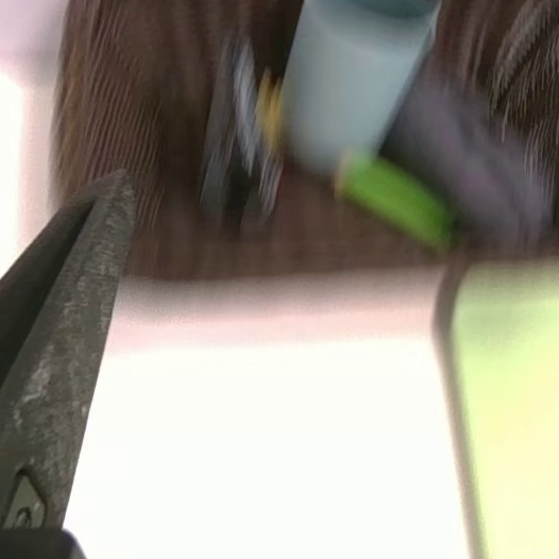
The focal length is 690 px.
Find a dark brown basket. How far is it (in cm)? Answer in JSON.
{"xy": [152, 15], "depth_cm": 40.4}
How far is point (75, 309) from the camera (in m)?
0.092
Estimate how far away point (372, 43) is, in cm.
36.5
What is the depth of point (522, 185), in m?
0.418
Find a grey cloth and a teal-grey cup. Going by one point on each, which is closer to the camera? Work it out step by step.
Grey cloth: pixel (450, 145), depth ~ 42.5 cm
Teal-grey cup: pixel (370, 44), depth ~ 36.5 cm
Compare the depths: 36.5 < 42.5
Answer: teal-grey cup
